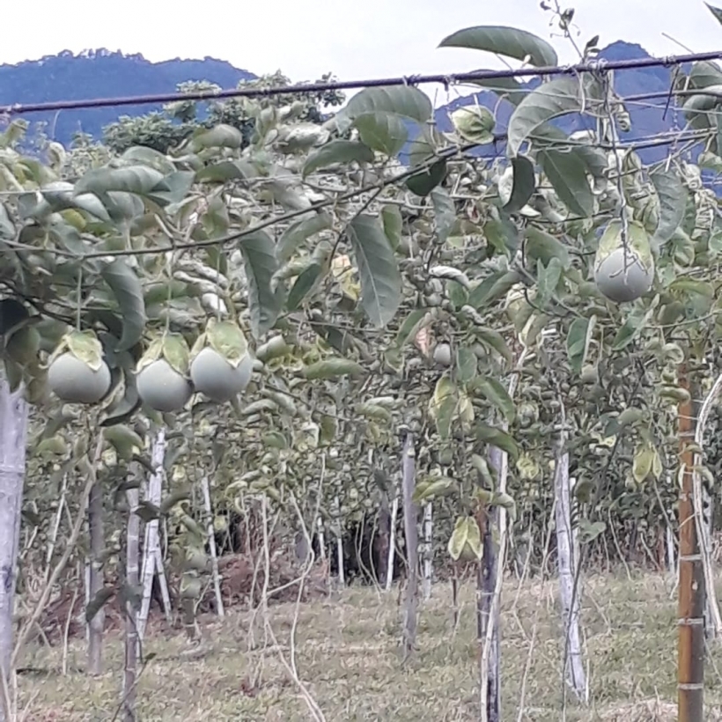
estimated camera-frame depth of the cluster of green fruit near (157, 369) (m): 1.9
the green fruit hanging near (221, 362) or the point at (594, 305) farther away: point at (594, 305)
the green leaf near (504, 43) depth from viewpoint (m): 2.0
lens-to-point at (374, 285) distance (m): 2.0
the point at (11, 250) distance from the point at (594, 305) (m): 1.2
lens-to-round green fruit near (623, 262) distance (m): 1.9
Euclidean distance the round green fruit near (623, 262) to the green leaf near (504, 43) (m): 0.3
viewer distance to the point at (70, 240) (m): 2.0
